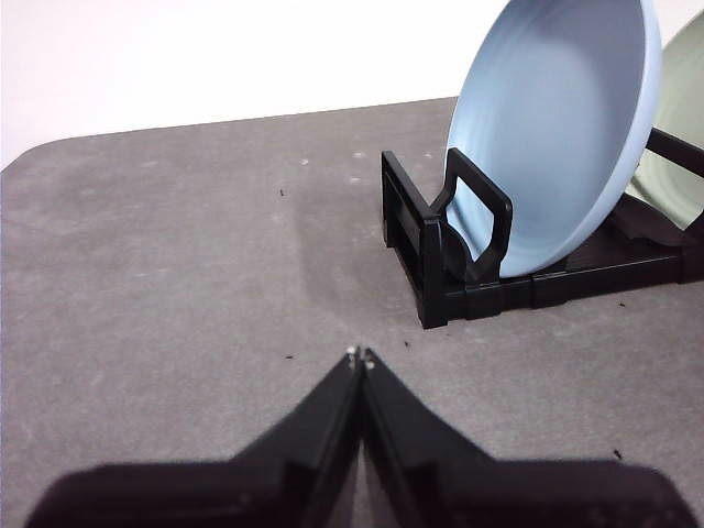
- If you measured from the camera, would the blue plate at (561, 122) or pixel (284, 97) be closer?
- the blue plate at (561, 122)
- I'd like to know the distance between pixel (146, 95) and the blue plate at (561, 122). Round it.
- 58 cm
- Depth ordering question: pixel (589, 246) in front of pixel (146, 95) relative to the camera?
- yes
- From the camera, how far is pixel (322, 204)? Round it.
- 48 cm
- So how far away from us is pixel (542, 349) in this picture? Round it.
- 30 cm
